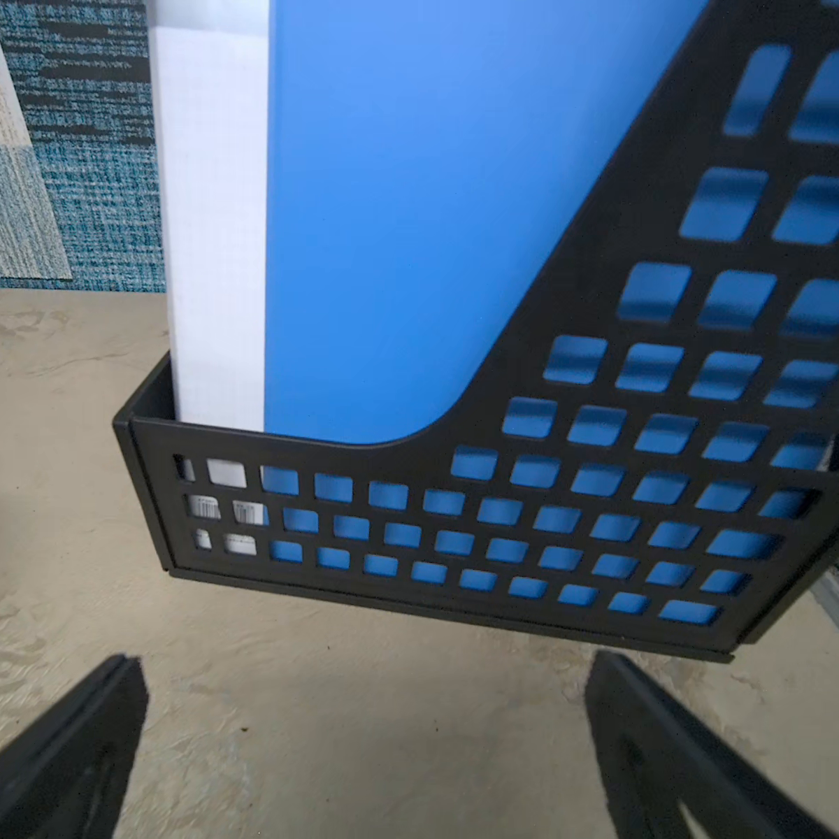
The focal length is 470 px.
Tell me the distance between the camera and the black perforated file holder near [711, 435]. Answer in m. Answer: 0.142m
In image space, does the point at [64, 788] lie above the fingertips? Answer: No
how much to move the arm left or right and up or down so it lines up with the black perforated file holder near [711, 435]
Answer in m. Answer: Right 0.104m, up 0.019m
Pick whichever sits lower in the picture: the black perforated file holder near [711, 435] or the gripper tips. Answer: The gripper tips
